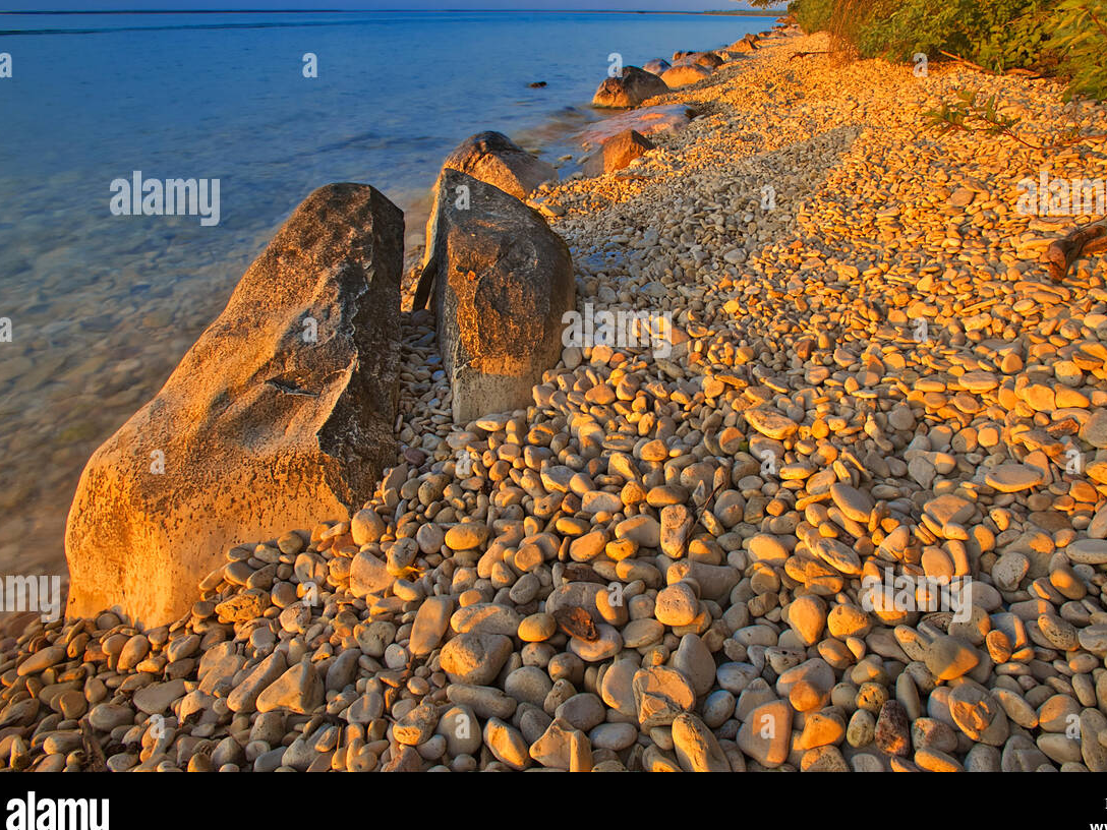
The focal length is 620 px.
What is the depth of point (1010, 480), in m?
2.682
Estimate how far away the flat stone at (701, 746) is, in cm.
189.1
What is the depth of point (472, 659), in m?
2.254
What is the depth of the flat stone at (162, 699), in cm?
252.1
